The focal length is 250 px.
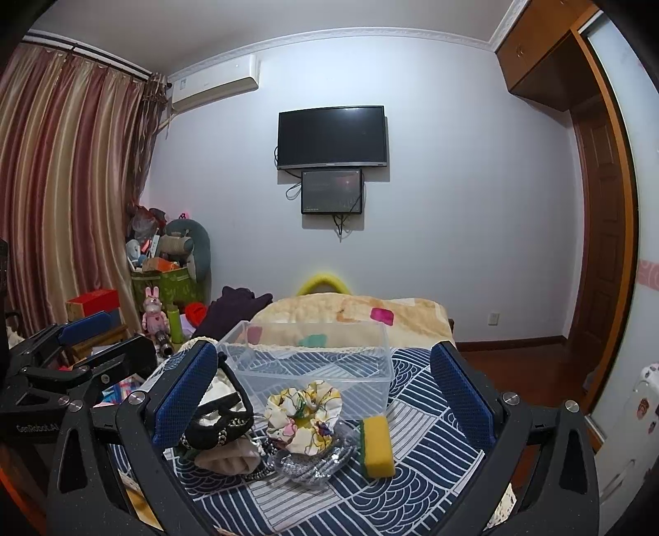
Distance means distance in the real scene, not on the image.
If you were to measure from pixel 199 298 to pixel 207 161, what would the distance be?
3.561ft

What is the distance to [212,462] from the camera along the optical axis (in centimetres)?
18.5

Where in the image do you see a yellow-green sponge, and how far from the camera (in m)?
(377, 441), 0.208 m

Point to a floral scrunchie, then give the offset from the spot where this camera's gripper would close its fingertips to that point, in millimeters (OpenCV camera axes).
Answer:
(304, 412), offset (-20, 111, 113)

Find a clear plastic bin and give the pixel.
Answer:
(313, 367)

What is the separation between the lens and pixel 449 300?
1.619 m

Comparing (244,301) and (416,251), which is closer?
(244,301)

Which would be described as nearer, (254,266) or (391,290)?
(391,290)

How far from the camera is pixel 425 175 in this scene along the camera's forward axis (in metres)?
1.494

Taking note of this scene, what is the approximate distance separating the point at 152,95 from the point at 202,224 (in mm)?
1398

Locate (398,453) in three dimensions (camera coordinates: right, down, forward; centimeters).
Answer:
(8.3, 19.7, 22.0)

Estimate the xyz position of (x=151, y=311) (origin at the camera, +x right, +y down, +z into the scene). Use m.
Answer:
(-0.817, 0.177, 1.010)

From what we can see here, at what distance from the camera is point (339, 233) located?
5.504 feet

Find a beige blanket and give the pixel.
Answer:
[362,317]

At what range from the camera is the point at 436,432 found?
23.0 centimetres

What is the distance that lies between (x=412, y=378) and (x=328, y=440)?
18.0cm

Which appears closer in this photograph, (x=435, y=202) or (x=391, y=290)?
(x=435, y=202)

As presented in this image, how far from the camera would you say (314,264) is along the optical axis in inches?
68.92

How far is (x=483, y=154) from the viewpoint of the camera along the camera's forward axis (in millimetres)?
1374

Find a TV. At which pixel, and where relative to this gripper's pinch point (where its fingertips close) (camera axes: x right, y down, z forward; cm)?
[331, 136], offset (5.9, -93.4, 136.6)

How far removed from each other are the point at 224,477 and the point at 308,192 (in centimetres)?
158.1

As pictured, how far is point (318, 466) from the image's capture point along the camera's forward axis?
19.1 cm
